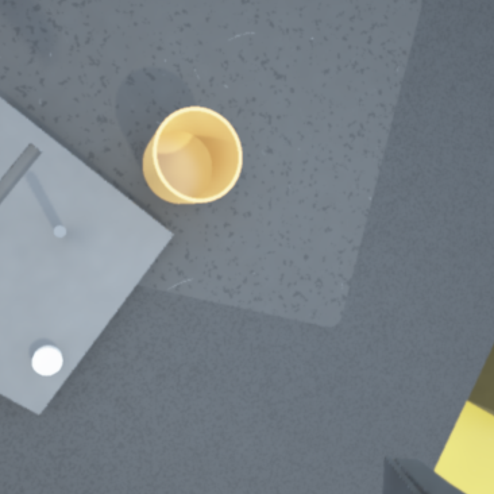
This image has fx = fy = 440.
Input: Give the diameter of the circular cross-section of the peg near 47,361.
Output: 17 mm.
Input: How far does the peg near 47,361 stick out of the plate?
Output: 8 mm.
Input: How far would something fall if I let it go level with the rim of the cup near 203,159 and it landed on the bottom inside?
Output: 48 mm.
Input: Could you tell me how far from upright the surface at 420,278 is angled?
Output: 90 deg.
